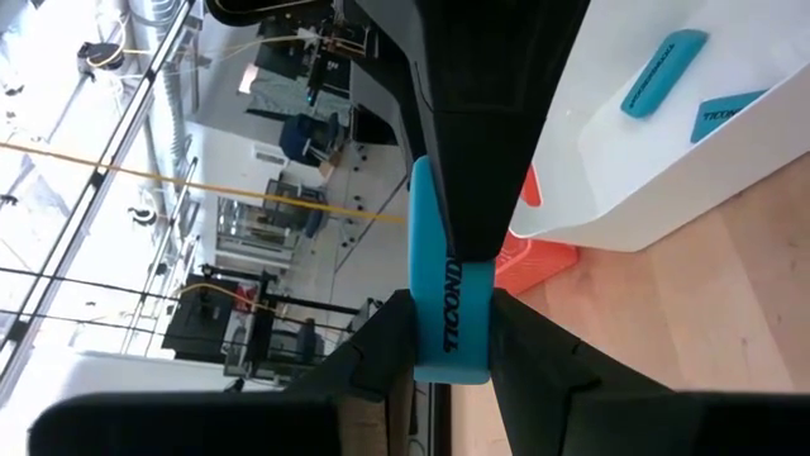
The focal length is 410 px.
Pulling the light-blue eraser at x=718, y=109 to centre it in the picture: is the leading edge its left or right side?
Answer: Left
If something struck the blue eraser at x=685, y=42 on its right as seen in the photo, would the blue eraser at x=685, y=42 move toward the middle or the edge of the frame?
Answer: The middle
